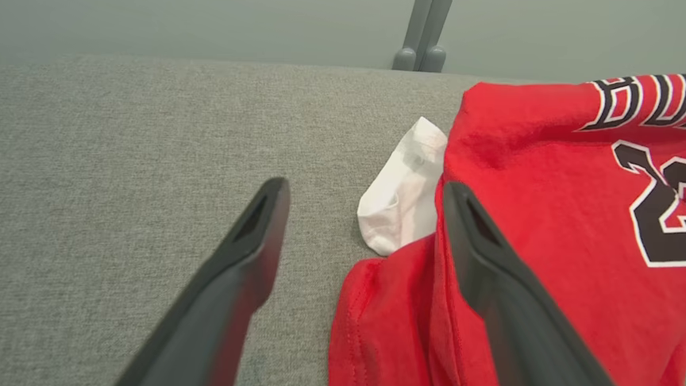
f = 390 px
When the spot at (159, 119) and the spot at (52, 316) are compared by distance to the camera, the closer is the spot at (52, 316).
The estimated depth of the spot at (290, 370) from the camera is 16.3 cm.
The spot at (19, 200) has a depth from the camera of 19.3 cm.
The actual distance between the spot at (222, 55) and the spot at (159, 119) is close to 35.6 cm.
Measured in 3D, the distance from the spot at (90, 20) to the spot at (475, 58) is 59.1 cm.
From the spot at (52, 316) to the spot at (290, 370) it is 10.2 cm.
